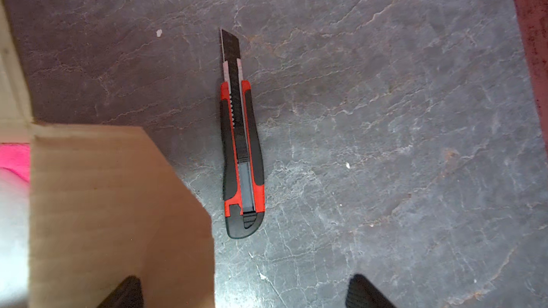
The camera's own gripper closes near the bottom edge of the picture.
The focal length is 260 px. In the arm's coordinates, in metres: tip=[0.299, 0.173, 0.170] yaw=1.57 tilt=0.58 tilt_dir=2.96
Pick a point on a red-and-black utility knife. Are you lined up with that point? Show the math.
Red-and-black utility knife: pixel (242, 151)
Going straight down, the gripper lands at: (218, 217)
Gap right in the picture ≈ 0.022 m
Gap up in the picture ≈ 0.059 m
Picture right, in the arm's axes = (cos(yaw), sin(yaw)) = (cos(1.57), sin(1.57)) = (0.001, 1.000)
Picture up, in the arm's axes = (-sin(yaw), cos(yaw)) = (-1.000, 0.001)
Move = gap right × picture right + gap up × picture up = 0.022 × (0.001, 1.000) + 0.059 × (-1.000, 0.001) = (-0.059, 0.022) m
Goal = tip + move = (0.299, 0.173) + (-0.059, 0.022) = (0.240, 0.195) m
Distance to move = √((-0.059)² + 0.022²) = 0.063 m
Lined up (within 0.02 m)? 0.063 ≥ 0.02, so no
